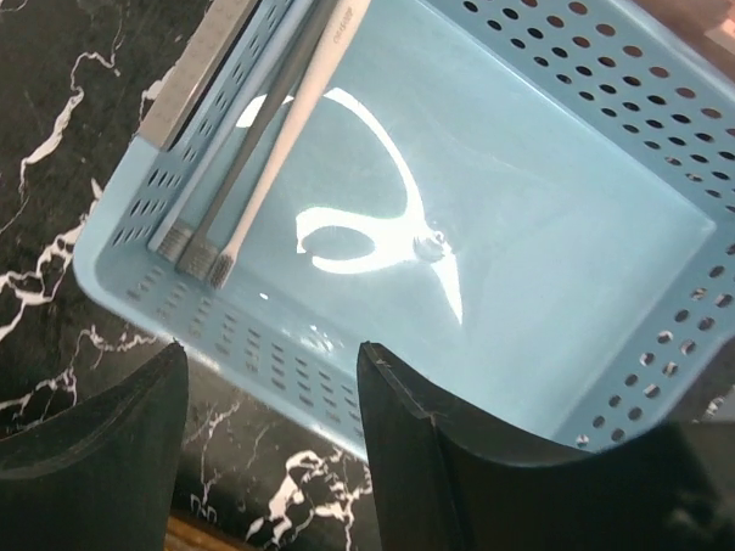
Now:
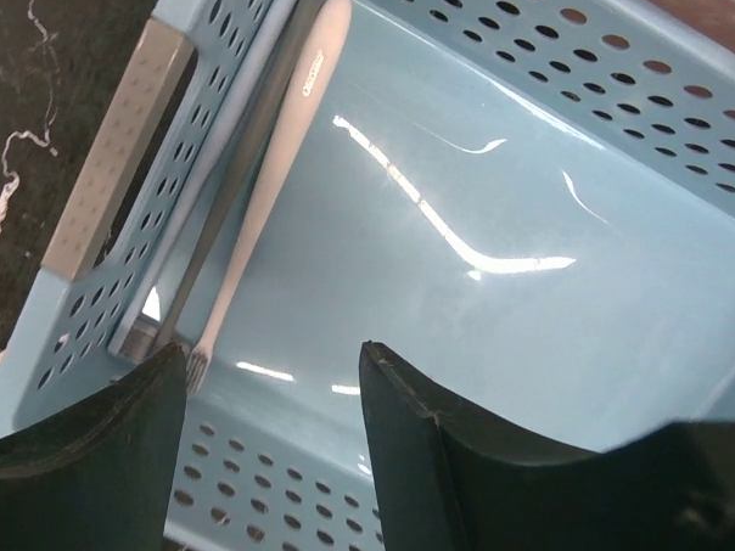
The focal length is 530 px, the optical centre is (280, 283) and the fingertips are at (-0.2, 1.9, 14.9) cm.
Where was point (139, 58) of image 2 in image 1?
out of view
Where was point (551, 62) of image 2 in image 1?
[554, 48]
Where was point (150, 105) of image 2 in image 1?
[229, 29]
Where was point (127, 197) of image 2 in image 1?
[199, 97]
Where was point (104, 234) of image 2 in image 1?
[183, 119]
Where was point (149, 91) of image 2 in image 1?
[229, 19]
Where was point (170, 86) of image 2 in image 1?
[244, 17]
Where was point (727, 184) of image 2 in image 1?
[674, 157]
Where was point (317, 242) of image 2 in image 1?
[333, 170]
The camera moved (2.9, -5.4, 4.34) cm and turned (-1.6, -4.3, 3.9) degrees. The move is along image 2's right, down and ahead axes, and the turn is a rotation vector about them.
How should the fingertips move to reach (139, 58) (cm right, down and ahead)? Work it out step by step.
In image 1: out of view, so can't triangulate
Depth ≈ 14.6 cm
Right of the camera = (x - centre x) · depth / focal length = (139 - 280) · 14.6 / 530 = -3.9 cm
Down from the camera = (y - centre y) · depth / focal length = (58 - 283) · 14.6 / 530 = -6.2 cm
From the fingertips = (right, down, depth) - fingertips = (-3.9, -6.2, 14.6) - (-0.2, 1.9, 14.9) = (-3.7, -8.1, -0.3) cm
Would the fingertips close on that exact spot? no
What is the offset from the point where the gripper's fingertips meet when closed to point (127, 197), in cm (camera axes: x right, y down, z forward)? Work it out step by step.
In image 1: (199, 97)
Lens distortion: small
Corrected for the turn = (199, 97) rotated by (1.6, 4.3, -3.9) degrees = (226, 87)
Shift in y = 87 - 197 = -110 px
Pixels from centre = 87 - 283 = -196 px
Depth = (focal length · move down - pixels from centre · move ahead) / shift = (530 · (-5.4) - (-196) · 4.34) / (-110) = (-2862 - (-850.64)) / (-110) = -2011.36 / (-110) = 18.3 cm
Right of the camera = (x - centre x) · depth / focal length = (127 - 280) · 18.3 / 530 = -5.3 cm
Down from the camera = (y - centre y) · depth / focal length = (197 - 283) · 18.3 / 530 = -3.0 cm
From the fingertips = (right, down, depth) - fingertips = (-5.3, -3.0, 18.3) - (-0.2, 1.9, 14.9) = (-5.1, -4.9, 3.4) cm
Would the fingertips close on that exact spot? no
